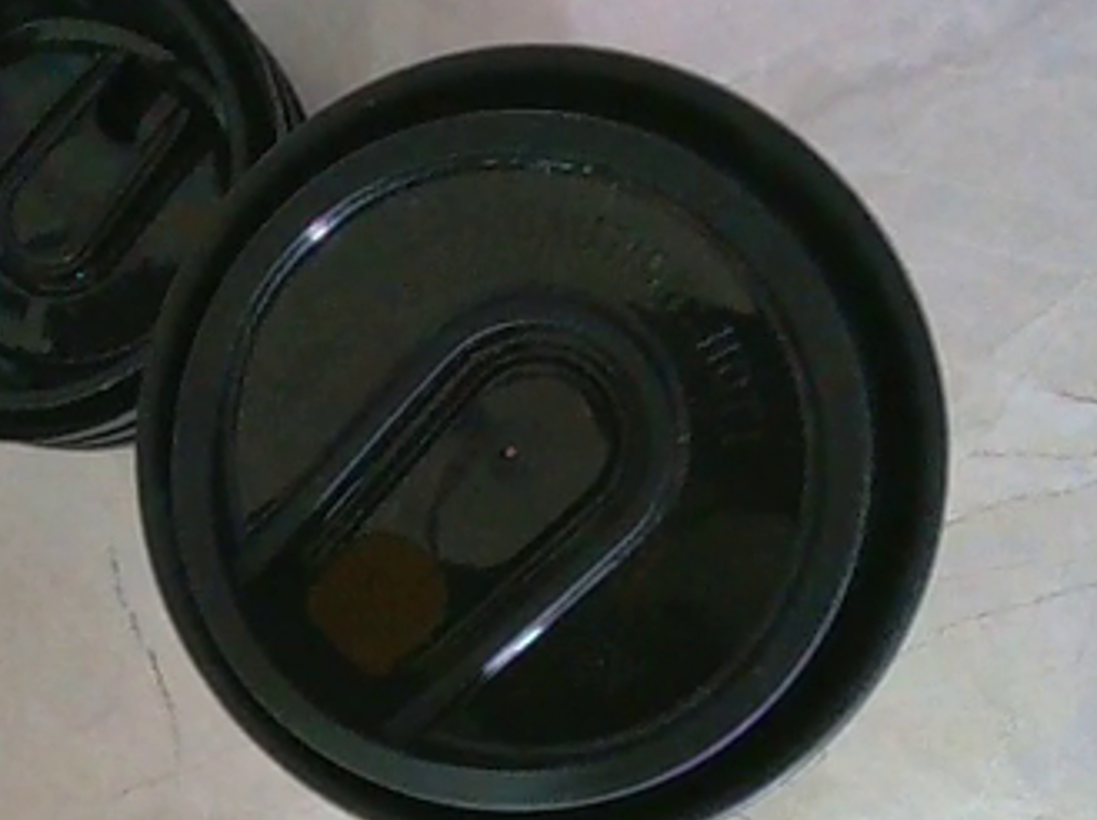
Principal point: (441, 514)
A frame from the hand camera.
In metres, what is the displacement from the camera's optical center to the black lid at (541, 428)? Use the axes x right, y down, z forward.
(0.010, -0.009, 0.134)
